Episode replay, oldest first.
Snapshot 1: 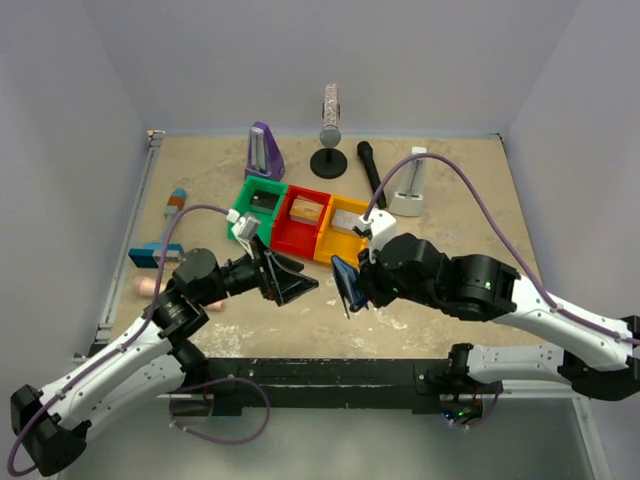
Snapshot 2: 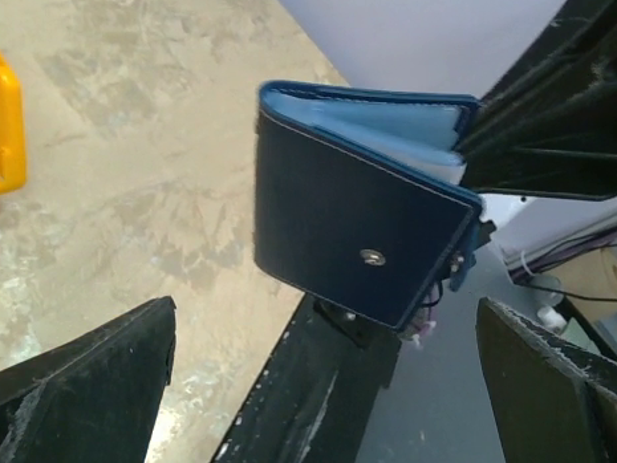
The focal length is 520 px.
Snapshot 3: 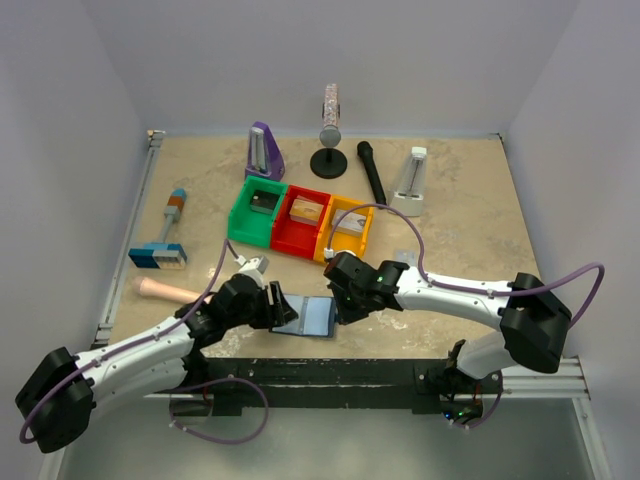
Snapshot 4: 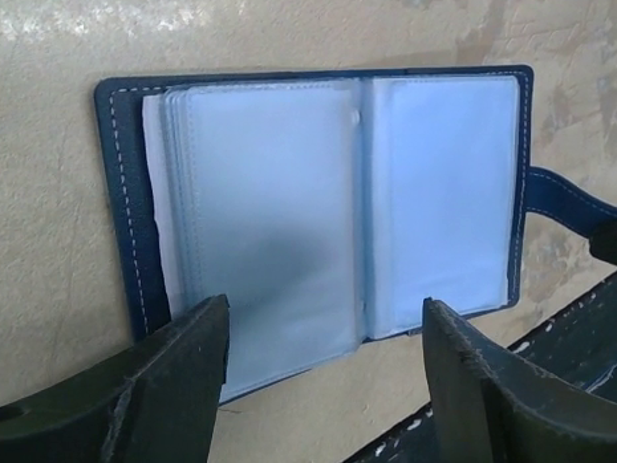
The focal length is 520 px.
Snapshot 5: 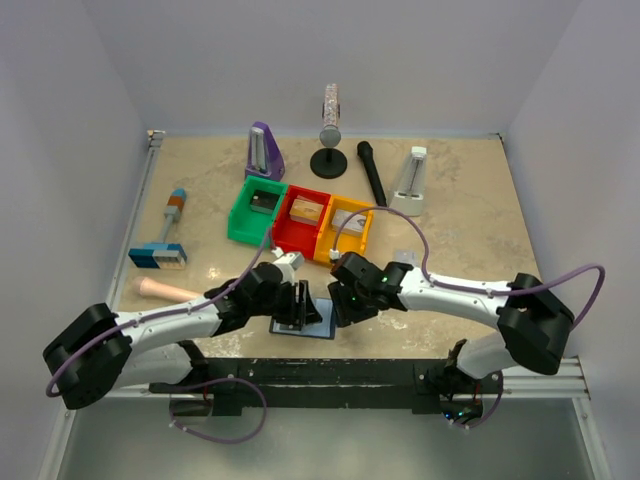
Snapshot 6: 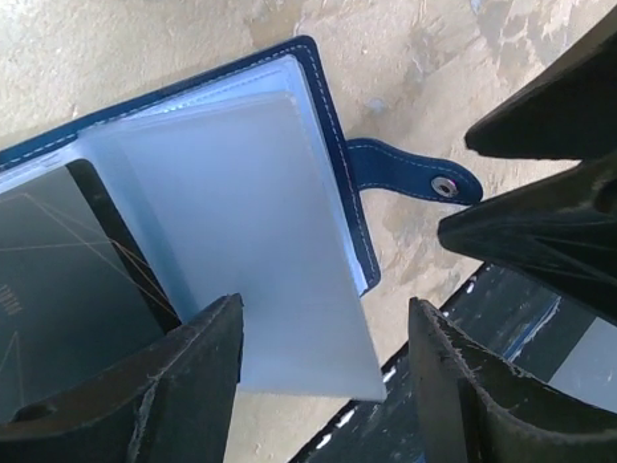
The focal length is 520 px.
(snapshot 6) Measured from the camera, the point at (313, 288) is 0.147 m away.
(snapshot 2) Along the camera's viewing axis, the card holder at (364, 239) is 0.187 m out.
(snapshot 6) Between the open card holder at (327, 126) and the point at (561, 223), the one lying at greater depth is the open card holder at (327, 126).
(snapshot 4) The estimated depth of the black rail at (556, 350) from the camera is 0.290 m.
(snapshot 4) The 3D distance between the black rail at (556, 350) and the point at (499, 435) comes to 0.249 m.
